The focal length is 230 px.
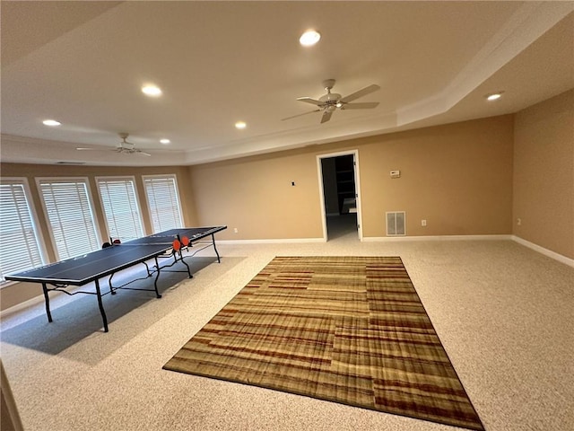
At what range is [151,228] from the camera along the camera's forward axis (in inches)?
238

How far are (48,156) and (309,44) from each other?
4584 mm

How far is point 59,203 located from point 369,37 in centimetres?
568

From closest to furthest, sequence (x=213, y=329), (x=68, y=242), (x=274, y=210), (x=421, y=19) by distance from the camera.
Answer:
(x=421, y=19)
(x=213, y=329)
(x=68, y=242)
(x=274, y=210)

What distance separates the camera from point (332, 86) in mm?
2779

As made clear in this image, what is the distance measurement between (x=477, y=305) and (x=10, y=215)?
6.71 meters

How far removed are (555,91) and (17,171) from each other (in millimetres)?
8058

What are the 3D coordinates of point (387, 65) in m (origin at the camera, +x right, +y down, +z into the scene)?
(1.05, -1.57, 2.44)

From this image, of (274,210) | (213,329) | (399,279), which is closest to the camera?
(213,329)

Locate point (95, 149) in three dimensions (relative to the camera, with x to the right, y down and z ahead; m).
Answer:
(-3.48, -1.20, 4.23)

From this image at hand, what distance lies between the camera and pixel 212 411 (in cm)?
167

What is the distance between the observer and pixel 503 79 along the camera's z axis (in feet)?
8.13

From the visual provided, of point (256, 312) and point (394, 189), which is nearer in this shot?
point (256, 312)

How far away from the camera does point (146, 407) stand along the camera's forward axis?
5.71ft

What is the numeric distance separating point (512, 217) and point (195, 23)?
5.88m

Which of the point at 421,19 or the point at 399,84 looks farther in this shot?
the point at 399,84

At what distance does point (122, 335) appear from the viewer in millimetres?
2697

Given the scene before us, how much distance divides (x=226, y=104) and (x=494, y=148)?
4.85 meters

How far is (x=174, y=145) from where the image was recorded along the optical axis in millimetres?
5457

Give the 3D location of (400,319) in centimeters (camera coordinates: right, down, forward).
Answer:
(121, 110, 248)

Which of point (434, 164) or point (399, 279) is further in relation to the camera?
point (434, 164)

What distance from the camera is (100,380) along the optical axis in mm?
2053

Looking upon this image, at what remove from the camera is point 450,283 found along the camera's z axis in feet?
10.2
